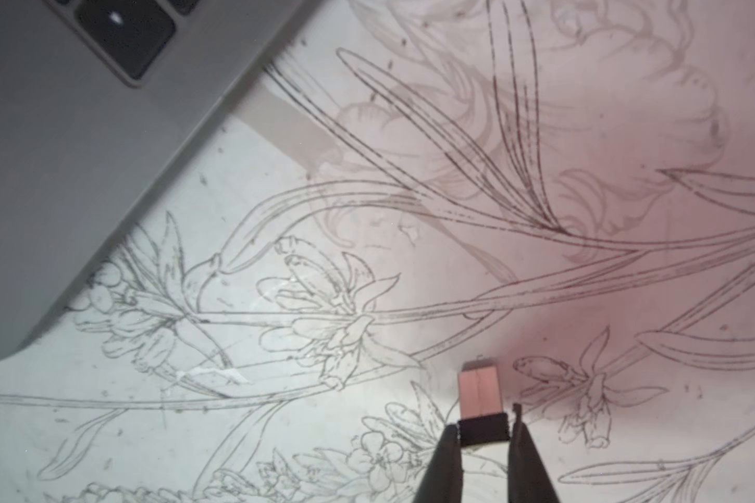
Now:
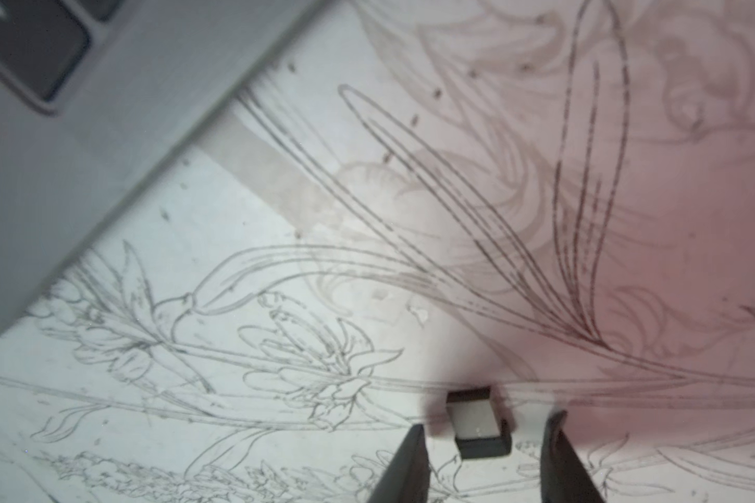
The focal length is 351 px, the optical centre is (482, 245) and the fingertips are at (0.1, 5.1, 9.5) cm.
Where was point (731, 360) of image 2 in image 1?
[667, 223]
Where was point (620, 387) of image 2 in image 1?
[587, 273]
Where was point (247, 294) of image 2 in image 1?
[266, 244]
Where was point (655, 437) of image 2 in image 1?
[632, 325]
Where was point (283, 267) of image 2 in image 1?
[296, 209]
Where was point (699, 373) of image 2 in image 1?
[646, 243]
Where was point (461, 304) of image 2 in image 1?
[443, 215]
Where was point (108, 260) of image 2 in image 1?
[151, 235]
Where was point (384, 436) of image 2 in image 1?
[391, 383]
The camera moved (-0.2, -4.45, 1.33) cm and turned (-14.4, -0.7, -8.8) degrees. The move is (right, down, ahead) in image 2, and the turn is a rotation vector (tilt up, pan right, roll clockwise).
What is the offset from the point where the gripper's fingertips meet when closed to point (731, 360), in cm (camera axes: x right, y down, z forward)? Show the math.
In image 1: (667, 223)
Lens distortion: small
Without the rotation = (667, 223) rotated by (14.4, 0.7, 8.8) degrees = (688, 162)
Shift in y = 162 - 360 = -198 px
Pixels from centre = 162 - 245 = -83 px
Depth = (focal length * move down - pixels from centre * move ahead) / shift = (351 * (-4.45) - (-83) * 1.33) / (-198) = (-1561.95 - (-110.39)) / (-198) = -1451.56 / (-198) = 7.3 cm
Right of the camera: about 5.2 cm
Down from the camera: about 2.2 cm
From the fingertips = (right, down, depth) - fingertips = (5.2, 2.2, 7.3) - (0.1, 5.1, 9.5) = (5.1, -2.9, -2.2) cm
Between the fingers? no
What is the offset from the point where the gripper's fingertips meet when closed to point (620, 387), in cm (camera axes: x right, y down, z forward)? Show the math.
In image 1: (587, 273)
Lens distortion: small
Without the rotation = (587, 273) rotated by (14.4, 0.7, 8.8) degrees = (594, 201)
Shift in y = 201 - 387 = -186 px
Pixels from centre = 201 - 245 = -44 px
Depth = (focal length * move down - pixels from centre * move ahead) / shift = (351 * (-4.45) - (-44) * 1.33) / (-186) = (-1561.95 - (-58.52)) / (-186) = -1503.43 / (-186) = 8.1 cm
Right of the camera: about 3.2 cm
Down from the camera: about 3.0 cm
From the fingertips = (right, down, depth) - fingertips = (3.2, 3.0, 8.1) - (0.1, 5.1, 9.5) = (3.1, -2.1, -1.4) cm
Between the fingers? no
